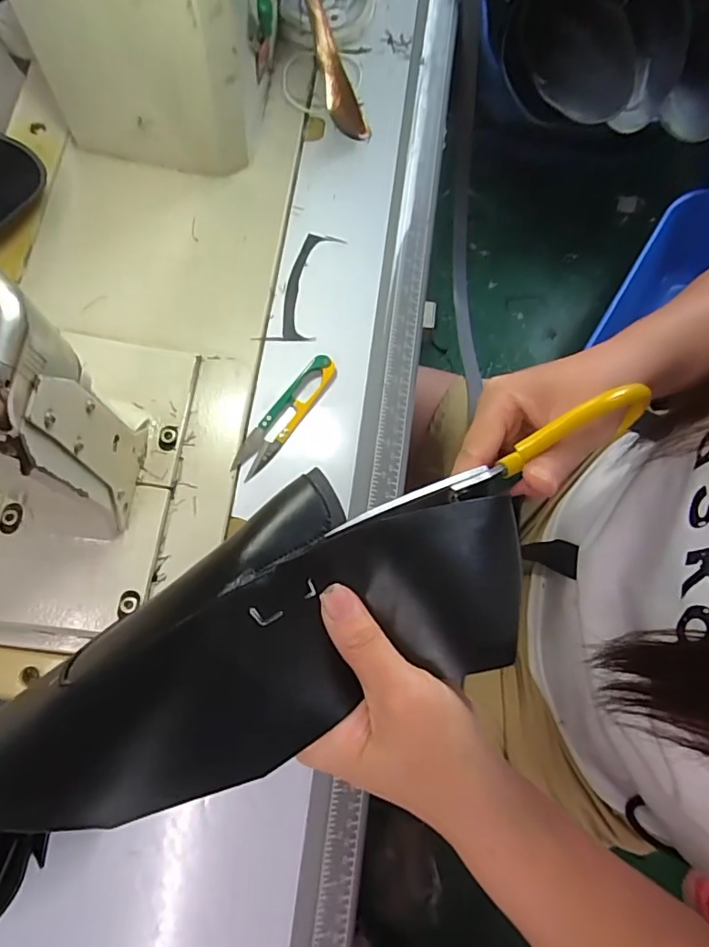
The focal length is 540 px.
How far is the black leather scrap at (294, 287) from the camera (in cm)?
41.3
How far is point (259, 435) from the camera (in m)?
0.37
